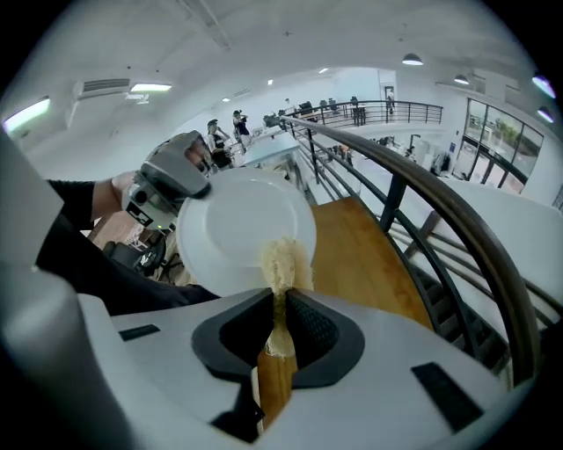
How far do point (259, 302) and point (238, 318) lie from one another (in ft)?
0.07

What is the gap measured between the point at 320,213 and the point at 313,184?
4.832 ft

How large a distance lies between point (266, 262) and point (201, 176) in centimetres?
10.4

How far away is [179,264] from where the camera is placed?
6.439ft

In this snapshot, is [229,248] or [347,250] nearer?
[229,248]

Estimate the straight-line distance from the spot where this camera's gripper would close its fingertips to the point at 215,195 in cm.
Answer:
9.9

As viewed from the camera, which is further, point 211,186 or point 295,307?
point 211,186

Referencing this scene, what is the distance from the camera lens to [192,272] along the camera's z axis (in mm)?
94

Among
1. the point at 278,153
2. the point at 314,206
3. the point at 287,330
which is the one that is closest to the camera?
the point at 287,330

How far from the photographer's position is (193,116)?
3.30 m

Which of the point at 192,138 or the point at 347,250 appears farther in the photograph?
the point at 347,250

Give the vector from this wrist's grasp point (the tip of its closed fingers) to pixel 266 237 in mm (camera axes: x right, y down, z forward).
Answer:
(-4, -41, 11)

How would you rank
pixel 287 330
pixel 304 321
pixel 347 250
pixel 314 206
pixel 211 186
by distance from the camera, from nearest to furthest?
pixel 304 321
pixel 287 330
pixel 211 186
pixel 347 250
pixel 314 206

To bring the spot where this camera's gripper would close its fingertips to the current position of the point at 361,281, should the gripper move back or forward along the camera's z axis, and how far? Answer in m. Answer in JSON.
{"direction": "forward", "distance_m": 0.302}

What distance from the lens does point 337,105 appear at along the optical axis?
3601 millimetres

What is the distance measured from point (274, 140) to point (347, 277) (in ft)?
8.54

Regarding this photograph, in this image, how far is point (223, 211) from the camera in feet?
0.38

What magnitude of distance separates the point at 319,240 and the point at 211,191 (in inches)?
21.04

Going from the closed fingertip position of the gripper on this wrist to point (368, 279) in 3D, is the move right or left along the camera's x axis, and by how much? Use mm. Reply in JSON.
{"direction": "right", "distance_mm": 327}

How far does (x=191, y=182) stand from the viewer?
110 millimetres

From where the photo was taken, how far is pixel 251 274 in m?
0.10

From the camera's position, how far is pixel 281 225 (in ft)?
0.41

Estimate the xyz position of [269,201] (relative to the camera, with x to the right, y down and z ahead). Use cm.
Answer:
(-0.9, -2.2, 12.9)

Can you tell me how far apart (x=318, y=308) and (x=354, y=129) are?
18.856ft

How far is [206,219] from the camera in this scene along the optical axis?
0.11 m

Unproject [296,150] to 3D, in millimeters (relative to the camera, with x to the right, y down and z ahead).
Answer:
(244, -1050, 1739)

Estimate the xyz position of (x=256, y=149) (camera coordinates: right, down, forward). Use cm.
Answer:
(-40.1, -133.7, 217.7)
